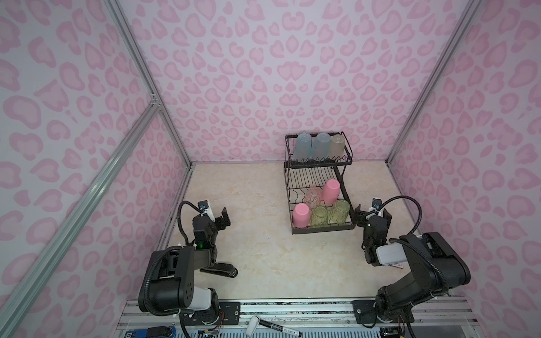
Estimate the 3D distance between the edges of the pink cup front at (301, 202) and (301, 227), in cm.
11.6
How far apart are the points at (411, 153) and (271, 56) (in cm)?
82.5
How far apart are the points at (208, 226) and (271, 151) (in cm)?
61.6
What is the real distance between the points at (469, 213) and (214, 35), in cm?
114.7
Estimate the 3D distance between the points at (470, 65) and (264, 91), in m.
0.771
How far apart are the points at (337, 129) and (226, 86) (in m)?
0.581
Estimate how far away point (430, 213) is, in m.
0.953
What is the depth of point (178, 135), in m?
1.102
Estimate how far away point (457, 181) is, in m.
0.813
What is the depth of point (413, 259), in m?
0.497
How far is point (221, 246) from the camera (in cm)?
91.9
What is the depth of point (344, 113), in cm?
103.2
